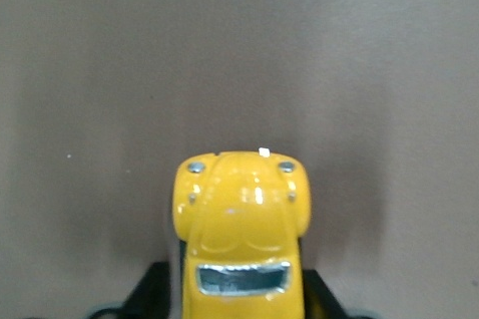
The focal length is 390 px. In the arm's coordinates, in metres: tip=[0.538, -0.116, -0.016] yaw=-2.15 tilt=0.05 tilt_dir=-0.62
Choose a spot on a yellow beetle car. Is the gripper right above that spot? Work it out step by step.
Yellow beetle car: at (243, 210)
Where the gripper would land: (238, 283)
Offset right in the picture: about 0.005 m
Offset up in the picture: about 0.042 m
Picture right, in the arm's axes = (cos(yaw), sin(yaw)) = (cos(-2.15), sin(-2.15)) = (-0.547, -0.837)
Picture up, in the arm's axes = (-sin(yaw), cos(yaw)) = (0.837, -0.547)
Move = offset right * picture right + offset up * picture up = 0.005 * (-0.547, -0.837) + 0.042 * (0.837, -0.547) = (0.032, -0.027) m
New position = tip + move = (0.538, -0.116) + (0.032, -0.027) = (0.570, -0.143) m
Length of the move = sqrt(0.032^2 + (-0.027)^2) = 0.042 m
Lined up (within 0.02 m)? 0.042 >= 0.02, so no
